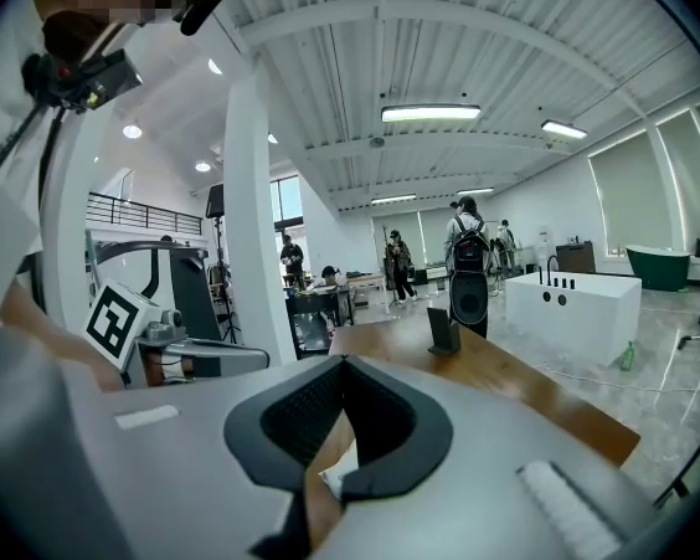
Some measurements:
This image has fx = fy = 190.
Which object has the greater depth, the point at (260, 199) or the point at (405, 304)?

The point at (405, 304)

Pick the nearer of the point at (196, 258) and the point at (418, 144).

The point at (196, 258)

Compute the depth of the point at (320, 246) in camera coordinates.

About 447.0 cm

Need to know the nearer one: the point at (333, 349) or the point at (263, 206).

The point at (333, 349)

